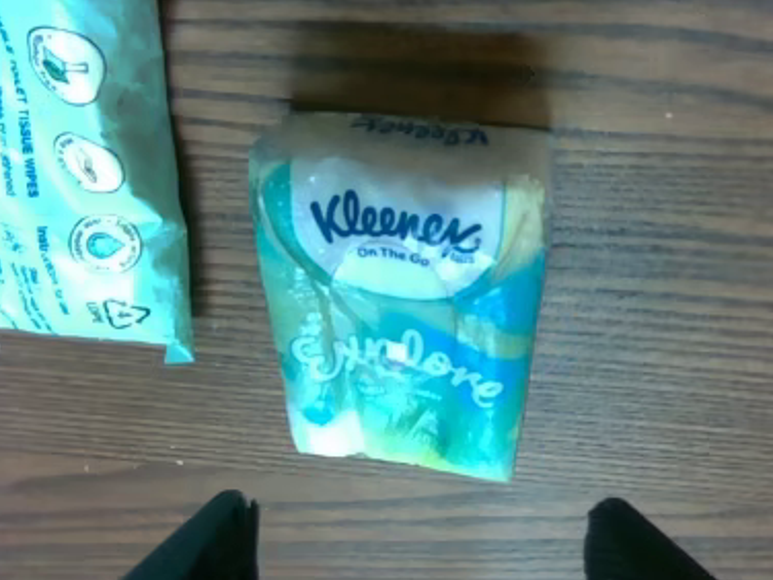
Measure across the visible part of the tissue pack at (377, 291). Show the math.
Real span ≈ 5.2 cm
Endpoints: (262, 280), (540, 308)
Span in pixels = √((540 − 262)² + (308 − 280)²) = 279 px
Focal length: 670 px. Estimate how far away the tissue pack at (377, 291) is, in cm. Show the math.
Distance = focal length × real span / span in pixels = 670 × 5.2 / 279 = 12.5 cm
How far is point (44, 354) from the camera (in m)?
0.18
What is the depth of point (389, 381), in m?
0.13
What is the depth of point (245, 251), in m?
0.15
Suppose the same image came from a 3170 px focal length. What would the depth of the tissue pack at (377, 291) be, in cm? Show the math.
Distance = focal length × real span / span in pixels = 3170 × 5.2 / 279 = 59.1 cm
